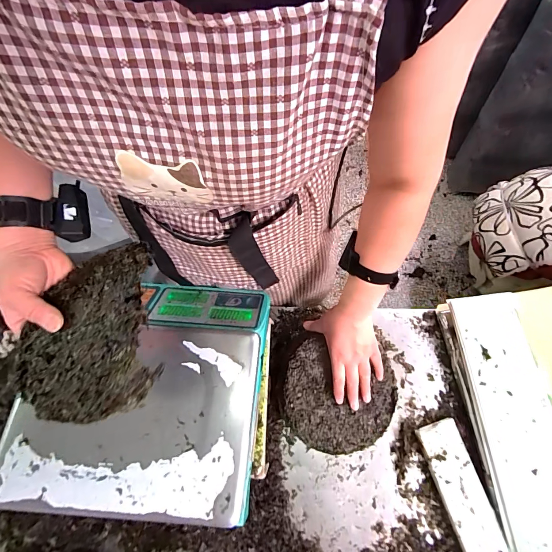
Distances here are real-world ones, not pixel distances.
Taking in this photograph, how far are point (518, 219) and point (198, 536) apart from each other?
1.085 metres

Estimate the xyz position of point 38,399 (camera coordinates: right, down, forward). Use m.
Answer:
(-0.225, 0.115, 0.334)

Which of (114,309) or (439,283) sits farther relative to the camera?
(439,283)

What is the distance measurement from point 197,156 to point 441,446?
623mm

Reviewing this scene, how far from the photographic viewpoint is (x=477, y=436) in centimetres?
55.5

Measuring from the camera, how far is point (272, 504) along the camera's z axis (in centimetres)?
57.6

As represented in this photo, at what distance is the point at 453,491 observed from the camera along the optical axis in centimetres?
53.9

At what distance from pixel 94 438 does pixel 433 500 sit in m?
0.552

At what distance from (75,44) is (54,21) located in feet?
0.037

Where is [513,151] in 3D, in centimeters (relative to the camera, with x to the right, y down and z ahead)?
(90.3, -47.4, 106.2)

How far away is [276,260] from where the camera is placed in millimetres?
472

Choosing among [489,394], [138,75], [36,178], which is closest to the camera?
[138,75]

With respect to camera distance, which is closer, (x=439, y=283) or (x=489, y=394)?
(x=489, y=394)

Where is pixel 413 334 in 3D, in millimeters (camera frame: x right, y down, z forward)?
(290, 119, 636)

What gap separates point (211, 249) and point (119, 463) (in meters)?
0.303

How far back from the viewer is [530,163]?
1.051 meters

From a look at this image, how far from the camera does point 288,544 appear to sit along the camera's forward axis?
1.842ft

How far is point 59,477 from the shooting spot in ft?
1.467

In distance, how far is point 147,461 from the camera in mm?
442

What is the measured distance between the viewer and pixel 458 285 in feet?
4.079

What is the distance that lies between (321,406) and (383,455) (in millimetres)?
159

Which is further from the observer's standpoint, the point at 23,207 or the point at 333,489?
the point at 333,489

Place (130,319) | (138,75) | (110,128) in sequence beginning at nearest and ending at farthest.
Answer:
(138,75), (110,128), (130,319)
